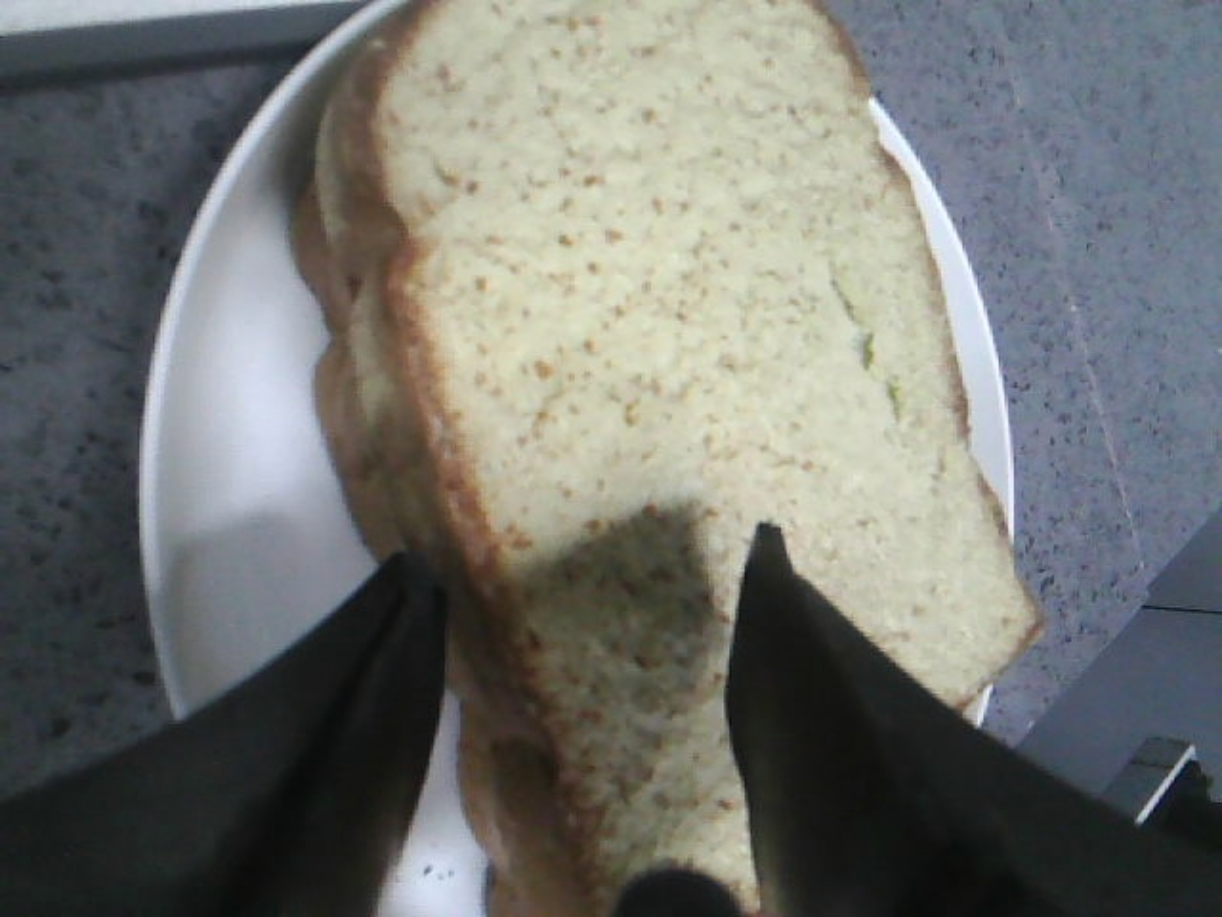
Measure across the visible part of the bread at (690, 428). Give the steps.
Actual span ≈ 10.8 cm
Edge pixels: (360, 525), (950, 352)
Span in the image = √((950 − 360)² + (525 − 352)²) = 615 px
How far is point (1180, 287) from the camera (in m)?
0.326
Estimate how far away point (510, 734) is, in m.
0.133
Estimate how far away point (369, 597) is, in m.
0.104
